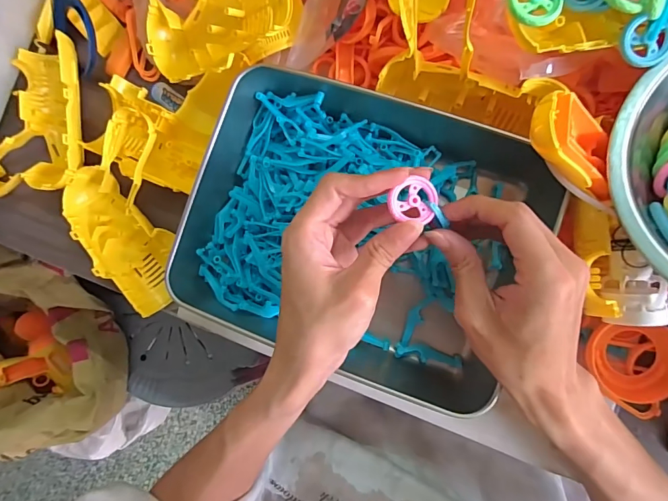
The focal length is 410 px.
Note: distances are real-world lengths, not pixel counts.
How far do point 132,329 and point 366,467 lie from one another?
480mm

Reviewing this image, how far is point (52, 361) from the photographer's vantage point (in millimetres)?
695

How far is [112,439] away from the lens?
2.633 ft

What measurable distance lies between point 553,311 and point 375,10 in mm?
243

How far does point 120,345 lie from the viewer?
0.659 m

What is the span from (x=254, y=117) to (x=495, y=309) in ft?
0.781

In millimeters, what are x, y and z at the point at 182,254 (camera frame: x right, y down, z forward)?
(-118, 3, 315)

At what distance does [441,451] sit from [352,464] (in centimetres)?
9.1

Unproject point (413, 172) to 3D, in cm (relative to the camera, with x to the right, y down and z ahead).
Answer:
(4.6, -4.5, 23.7)

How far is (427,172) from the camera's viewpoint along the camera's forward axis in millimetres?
243

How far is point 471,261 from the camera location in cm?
23.9

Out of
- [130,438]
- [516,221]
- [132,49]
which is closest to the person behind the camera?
[516,221]

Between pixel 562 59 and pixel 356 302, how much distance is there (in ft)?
0.693

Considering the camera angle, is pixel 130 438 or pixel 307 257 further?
pixel 130 438

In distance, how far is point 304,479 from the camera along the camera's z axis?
385mm

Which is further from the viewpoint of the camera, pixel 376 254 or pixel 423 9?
pixel 423 9

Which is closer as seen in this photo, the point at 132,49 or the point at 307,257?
the point at 307,257

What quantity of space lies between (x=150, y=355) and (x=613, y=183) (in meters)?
0.674

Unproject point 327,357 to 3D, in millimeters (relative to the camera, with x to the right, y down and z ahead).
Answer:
(-4, 61, 232)

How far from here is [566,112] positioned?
22.4cm

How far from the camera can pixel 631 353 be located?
296mm

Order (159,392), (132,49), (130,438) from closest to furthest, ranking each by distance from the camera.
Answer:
(132,49)
(159,392)
(130,438)

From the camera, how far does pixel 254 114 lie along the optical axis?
33.7cm
